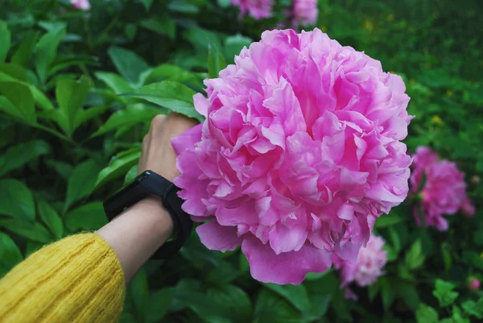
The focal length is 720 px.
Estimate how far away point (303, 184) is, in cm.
51.2
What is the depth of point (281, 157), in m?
0.519
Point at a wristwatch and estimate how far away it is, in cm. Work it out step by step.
Pixel: (168, 202)
Edge pixels: (128, 184), (187, 237)
Size in pixels = sqrt((187 - 128)**2 + (237 - 184)**2) = 79 px
Real size ~ 6.3 cm
Distance from the camera = focal length * real size / size in pixels = 720 * 6.3 / 79 = 57.4 cm
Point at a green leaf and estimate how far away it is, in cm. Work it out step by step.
Pixel: (169, 97)
Edge pixels: (125, 94), (201, 117)
Size in pixels = sqrt((201 - 125)**2 + (117 - 94)**2) = 79 px
Real size ~ 6.9 cm
Distance from the camera = focal length * real size / size in pixels = 720 * 6.9 / 79 = 62.9 cm
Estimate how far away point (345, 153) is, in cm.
52.8
